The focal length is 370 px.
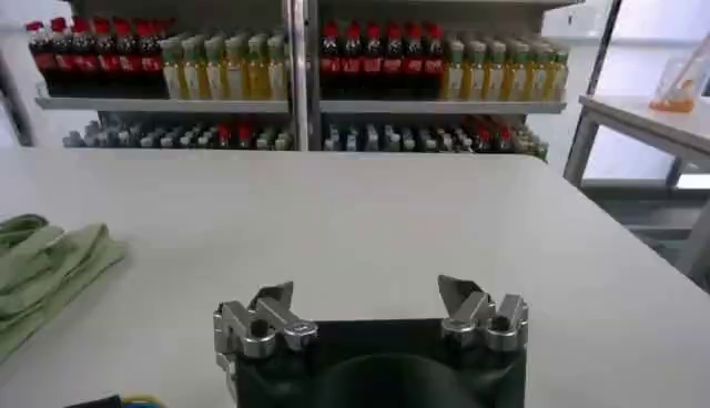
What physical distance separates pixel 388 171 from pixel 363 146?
0.861 metres

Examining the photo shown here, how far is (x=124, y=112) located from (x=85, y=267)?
4.850 ft

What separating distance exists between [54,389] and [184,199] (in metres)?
0.282

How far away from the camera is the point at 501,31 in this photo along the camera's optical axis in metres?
1.521

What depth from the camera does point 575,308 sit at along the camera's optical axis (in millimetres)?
327

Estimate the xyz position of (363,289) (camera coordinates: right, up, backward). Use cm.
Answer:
(0.4, -7.3, -34.4)

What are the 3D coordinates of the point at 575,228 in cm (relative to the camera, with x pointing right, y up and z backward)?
(26.5, -2.2, -44.9)

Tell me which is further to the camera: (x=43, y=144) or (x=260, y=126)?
(x=43, y=144)

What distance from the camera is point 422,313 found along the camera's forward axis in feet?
1.046

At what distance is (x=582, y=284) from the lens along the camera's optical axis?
0.357 meters

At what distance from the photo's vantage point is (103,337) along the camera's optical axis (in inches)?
11.37

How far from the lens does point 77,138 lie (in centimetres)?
139.3

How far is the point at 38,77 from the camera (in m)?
1.851

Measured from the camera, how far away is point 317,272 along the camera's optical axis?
0.366 m

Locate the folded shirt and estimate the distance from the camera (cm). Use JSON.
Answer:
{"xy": [44, 272], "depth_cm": 33.3}

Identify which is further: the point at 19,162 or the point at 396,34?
the point at 396,34

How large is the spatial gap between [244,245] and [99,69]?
4.168 feet

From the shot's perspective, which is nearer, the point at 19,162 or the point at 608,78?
the point at 19,162
